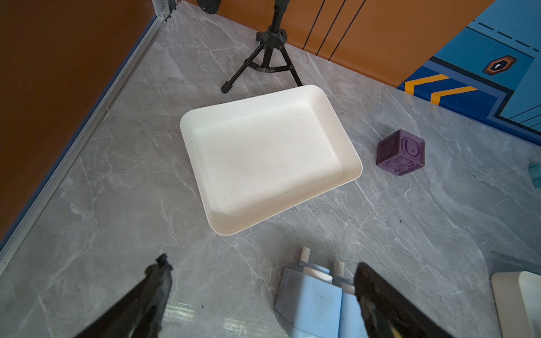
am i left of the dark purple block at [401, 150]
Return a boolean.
true
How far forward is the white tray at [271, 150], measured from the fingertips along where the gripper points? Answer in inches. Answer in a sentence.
Looking down the gripper's axis, the fingertips are behind the white tray at [271, 150] by 10.2 inches.
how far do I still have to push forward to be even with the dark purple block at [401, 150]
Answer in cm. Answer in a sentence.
The dark purple block at [401, 150] lies ahead of the gripper tips, along the gripper axis, by 26.0 centimetres.
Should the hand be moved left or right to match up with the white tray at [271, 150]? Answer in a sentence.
To grasp the white tray at [271, 150], the jaws have to slide right.
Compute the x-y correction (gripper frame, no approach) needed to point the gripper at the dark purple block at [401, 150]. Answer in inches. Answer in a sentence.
The in-plane displacement from the gripper axis to the dark purple block at [401, 150] amounts to 9.8 inches to the right and 1.8 inches down.
